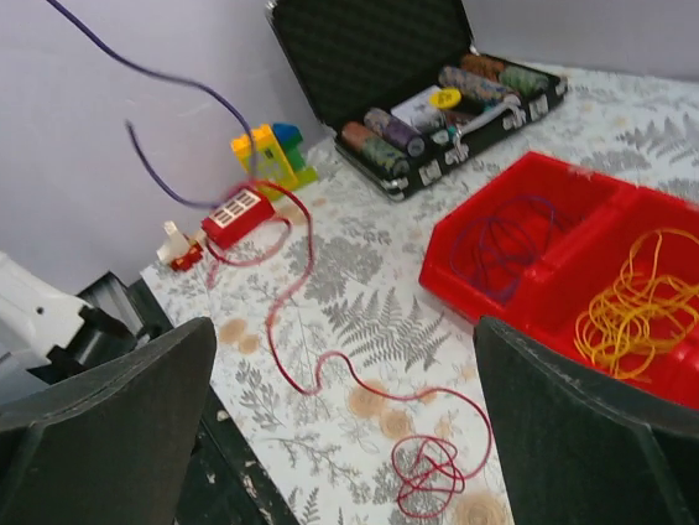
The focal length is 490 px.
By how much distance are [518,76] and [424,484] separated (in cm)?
57.4

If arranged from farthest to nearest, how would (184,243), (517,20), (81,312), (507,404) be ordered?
(517,20) > (184,243) > (81,312) > (507,404)

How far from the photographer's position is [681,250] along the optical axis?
16.38 inches

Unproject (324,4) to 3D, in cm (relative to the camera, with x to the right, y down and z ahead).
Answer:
(-3.7, -38.7, 72.7)

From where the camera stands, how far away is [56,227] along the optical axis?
2.351ft

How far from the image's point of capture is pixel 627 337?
0.399 metres

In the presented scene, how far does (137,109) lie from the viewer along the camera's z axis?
71.8 cm

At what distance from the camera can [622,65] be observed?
689 millimetres

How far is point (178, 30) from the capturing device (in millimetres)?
711

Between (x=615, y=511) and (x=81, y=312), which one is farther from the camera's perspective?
(x=81, y=312)

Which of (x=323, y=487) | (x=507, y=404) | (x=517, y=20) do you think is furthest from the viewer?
(x=517, y=20)

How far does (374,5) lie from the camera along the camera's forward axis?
0.755 meters

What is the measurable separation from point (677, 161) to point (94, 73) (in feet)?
2.450

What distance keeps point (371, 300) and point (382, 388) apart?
0.116 metres

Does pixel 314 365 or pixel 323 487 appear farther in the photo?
pixel 314 365

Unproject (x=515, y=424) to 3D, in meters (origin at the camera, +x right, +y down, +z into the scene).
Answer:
(0.039, 0.038, 0.113)

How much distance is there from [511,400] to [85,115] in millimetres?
741

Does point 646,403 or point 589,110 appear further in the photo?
point 589,110

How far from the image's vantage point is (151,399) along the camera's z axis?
0.101 m

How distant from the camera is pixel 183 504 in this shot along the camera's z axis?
1.492 ft

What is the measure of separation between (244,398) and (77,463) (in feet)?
1.515

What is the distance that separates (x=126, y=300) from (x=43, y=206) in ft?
0.583

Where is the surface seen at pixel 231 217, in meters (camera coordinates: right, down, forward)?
(-0.175, -0.067, 0.723)
